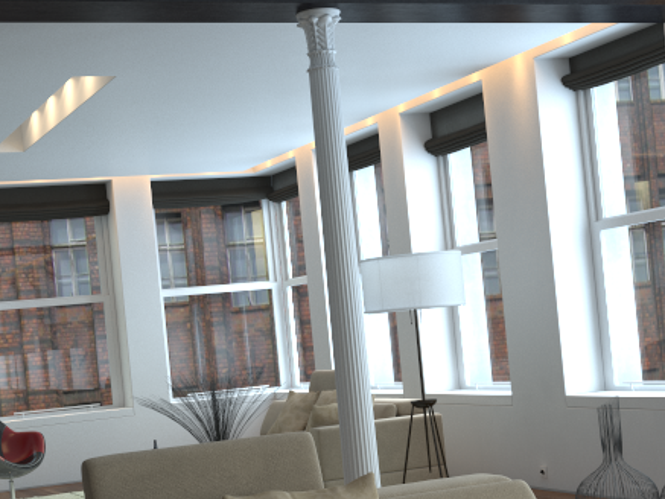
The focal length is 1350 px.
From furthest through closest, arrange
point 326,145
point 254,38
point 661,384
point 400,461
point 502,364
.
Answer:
point 502,364 → point 400,461 → point 661,384 → point 254,38 → point 326,145

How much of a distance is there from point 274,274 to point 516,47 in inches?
245

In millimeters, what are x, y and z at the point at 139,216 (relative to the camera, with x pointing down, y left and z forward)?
(-331, 1973, 13753)

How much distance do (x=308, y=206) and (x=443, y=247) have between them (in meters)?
2.15

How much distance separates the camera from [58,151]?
11.4 metres

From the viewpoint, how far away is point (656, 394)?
851 cm

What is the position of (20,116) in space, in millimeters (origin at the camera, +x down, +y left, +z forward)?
(-947, 2225, 9623)

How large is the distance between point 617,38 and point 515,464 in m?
3.14

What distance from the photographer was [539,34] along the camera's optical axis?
859cm

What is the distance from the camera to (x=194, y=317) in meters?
14.2

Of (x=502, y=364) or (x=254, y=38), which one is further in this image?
(x=502, y=364)

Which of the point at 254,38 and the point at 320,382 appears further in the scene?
the point at 320,382

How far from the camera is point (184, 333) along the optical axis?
1418 cm

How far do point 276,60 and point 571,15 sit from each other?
1.91 metres

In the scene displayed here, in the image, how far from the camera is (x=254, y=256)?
14.6m

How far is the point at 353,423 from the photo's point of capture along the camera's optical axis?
22.2 feet

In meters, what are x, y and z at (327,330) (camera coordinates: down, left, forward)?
(0.78, 0.04, 12.83)

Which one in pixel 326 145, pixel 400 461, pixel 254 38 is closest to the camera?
pixel 326 145

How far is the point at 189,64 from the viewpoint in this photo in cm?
843

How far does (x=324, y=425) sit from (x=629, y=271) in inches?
93.9

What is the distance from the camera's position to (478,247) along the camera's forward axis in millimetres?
10836

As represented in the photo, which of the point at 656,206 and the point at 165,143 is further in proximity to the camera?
the point at 165,143

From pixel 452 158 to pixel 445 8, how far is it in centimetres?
411
